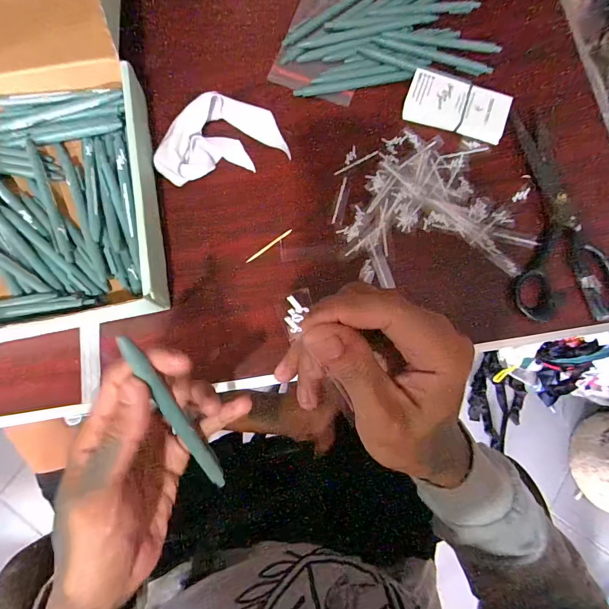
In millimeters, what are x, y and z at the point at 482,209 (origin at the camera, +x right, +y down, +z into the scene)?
(191, -102, 391)

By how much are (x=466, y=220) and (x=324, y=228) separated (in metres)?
0.15

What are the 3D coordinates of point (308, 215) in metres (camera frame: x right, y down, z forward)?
(0.005, -0.096, 0.392)

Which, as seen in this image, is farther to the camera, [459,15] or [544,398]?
[544,398]

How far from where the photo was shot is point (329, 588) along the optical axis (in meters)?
0.38

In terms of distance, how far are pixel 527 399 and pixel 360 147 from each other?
2.993 ft

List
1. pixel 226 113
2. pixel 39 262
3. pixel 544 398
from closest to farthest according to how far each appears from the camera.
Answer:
pixel 39 262
pixel 226 113
pixel 544 398

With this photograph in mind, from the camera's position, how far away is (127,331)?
36.5cm

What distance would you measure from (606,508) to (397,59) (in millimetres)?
1085

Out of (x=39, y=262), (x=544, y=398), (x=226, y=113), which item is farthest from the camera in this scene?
(x=544, y=398)

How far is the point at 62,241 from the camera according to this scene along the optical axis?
357mm

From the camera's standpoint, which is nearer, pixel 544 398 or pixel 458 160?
pixel 458 160

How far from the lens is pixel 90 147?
385 mm

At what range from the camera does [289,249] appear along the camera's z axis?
0.39 m

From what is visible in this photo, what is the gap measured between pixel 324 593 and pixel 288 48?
602 millimetres

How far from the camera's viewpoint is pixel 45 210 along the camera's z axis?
36.9 cm

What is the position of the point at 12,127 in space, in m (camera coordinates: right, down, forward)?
(-0.306, -0.185, 0.382)

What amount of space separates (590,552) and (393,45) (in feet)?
4.38

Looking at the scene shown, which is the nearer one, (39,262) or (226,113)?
(39,262)

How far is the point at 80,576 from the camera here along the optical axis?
0.591ft

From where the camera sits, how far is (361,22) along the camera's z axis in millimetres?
436

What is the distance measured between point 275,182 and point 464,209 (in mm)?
205

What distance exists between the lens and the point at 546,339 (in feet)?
2.95
